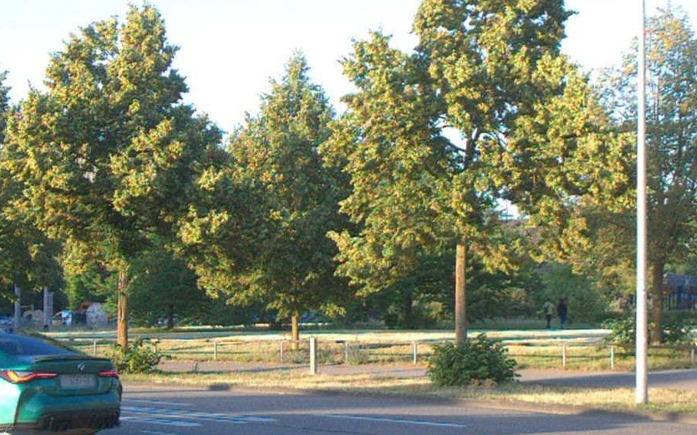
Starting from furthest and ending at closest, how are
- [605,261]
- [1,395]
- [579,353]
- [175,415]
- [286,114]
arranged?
[286,114]
[579,353]
[605,261]
[175,415]
[1,395]

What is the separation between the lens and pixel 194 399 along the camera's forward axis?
2380cm

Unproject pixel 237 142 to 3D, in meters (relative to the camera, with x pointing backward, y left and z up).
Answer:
(-39.27, 3.46, 2.23)

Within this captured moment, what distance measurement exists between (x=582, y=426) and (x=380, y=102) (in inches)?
343

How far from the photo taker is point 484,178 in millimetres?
26099

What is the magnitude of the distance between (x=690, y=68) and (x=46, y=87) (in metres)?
16.7

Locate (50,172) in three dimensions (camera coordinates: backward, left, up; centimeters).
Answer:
(-3056, 732, 108)

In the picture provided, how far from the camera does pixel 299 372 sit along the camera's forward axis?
32.4m

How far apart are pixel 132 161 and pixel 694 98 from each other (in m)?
14.1

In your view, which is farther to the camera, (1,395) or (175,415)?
(175,415)

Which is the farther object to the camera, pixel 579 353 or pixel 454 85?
pixel 579 353

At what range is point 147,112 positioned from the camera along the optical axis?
32.6m

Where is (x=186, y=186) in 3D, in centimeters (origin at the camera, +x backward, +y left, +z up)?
(-3257, 421, 78)

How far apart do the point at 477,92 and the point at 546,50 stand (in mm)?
2851

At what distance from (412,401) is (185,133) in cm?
1187

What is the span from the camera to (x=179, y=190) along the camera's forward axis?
107ft

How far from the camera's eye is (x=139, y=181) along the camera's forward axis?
3085 centimetres

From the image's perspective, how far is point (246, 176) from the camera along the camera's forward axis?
127 ft

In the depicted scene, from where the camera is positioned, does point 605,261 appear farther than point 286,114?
No

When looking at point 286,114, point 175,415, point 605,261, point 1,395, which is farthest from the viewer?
point 286,114

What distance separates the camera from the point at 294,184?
3846 centimetres

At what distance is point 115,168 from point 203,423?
13994mm

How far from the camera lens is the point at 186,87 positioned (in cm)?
3412
